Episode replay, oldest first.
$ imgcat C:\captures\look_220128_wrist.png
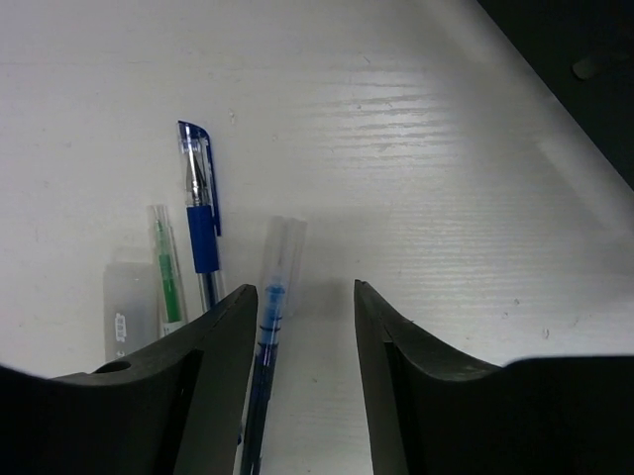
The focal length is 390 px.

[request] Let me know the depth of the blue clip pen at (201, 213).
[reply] approximately 17.1 centimeters
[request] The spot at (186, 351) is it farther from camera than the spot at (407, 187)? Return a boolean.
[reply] false
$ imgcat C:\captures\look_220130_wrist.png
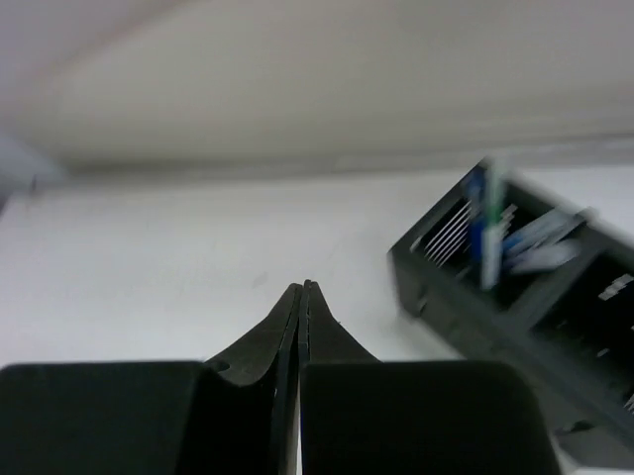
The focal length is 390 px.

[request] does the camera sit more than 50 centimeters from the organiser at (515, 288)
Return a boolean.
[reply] false
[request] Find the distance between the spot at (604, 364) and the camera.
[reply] approximately 31.2 centimeters
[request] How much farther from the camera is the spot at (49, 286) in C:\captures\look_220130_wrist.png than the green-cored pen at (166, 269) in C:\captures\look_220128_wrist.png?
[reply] 35.0 centimeters
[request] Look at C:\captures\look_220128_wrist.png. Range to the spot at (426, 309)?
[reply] approximately 17.3 centimeters
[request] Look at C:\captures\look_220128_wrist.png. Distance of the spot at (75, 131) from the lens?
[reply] approximately 18.0 centimeters
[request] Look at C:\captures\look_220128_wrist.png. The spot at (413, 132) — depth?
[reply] approximately 16.4 centimeters
